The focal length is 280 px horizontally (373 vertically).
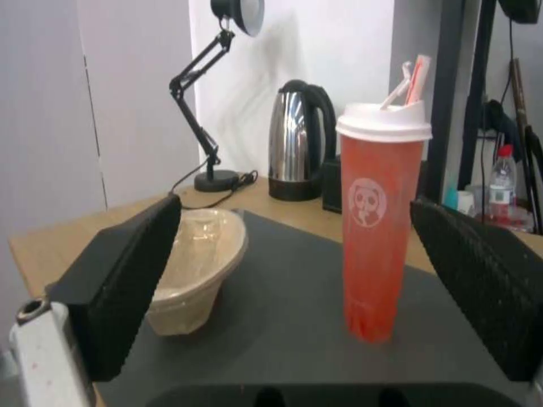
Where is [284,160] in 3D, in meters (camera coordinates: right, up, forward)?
(0.031, 0.083, 0.738)

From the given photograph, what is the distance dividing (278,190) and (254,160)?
294 millimetres

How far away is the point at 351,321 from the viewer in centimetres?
31.1

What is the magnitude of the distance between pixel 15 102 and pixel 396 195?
48.03 inches

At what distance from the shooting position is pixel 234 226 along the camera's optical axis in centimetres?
41.4

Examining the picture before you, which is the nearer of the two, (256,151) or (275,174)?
(275,174)

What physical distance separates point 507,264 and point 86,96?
1253 millimetres

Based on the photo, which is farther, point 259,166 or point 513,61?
point 513,61

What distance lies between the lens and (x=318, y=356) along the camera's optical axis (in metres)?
0.289

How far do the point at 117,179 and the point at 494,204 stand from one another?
1.474m

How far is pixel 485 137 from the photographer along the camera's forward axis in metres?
1.407

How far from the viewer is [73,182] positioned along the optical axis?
104.6 cm

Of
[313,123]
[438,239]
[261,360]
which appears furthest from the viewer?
[313,123]

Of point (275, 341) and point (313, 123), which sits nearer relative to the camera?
point (275, 341)

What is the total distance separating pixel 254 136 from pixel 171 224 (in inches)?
36.31

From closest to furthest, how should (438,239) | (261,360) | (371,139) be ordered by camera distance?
(438,239) → (371,139) → (261,360)

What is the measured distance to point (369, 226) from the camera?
0.265m

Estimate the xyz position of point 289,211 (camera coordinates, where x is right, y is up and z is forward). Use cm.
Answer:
(4.1, -1.7, 67.7)

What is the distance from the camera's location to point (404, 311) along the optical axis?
1.128 feet

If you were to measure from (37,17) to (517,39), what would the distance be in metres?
2.774

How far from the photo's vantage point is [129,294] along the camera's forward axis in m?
0.083

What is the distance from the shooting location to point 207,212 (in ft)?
1.453

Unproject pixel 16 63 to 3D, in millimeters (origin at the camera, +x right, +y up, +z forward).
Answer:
(-856, 346, 907)
